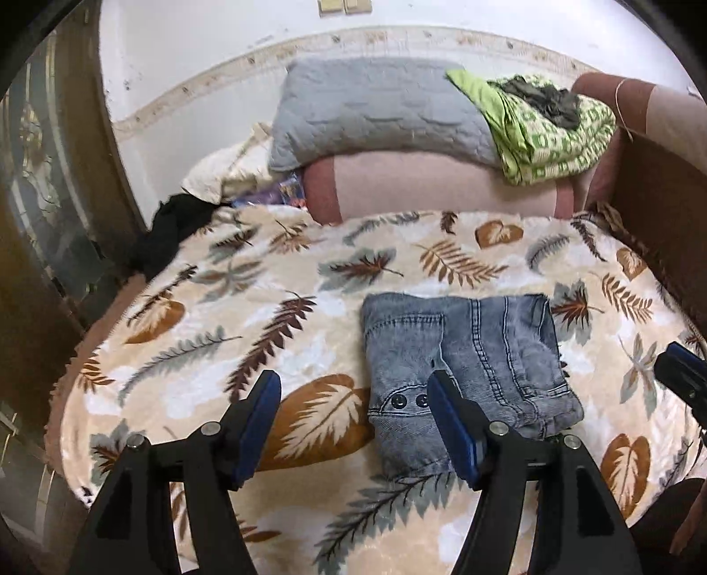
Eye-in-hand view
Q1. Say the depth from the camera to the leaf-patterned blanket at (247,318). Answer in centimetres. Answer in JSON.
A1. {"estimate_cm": 40.7}

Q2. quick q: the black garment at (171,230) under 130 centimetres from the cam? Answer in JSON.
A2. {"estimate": true}

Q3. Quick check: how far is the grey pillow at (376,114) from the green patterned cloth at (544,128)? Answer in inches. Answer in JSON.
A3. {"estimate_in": 16.0}

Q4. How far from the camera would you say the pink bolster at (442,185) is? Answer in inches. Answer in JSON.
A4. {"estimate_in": 24.9}

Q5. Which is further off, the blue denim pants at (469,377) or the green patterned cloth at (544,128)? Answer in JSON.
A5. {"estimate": "green patterned cloth"}

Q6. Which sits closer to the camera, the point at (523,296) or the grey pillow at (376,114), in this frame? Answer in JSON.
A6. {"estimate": "point at (523,296)"}

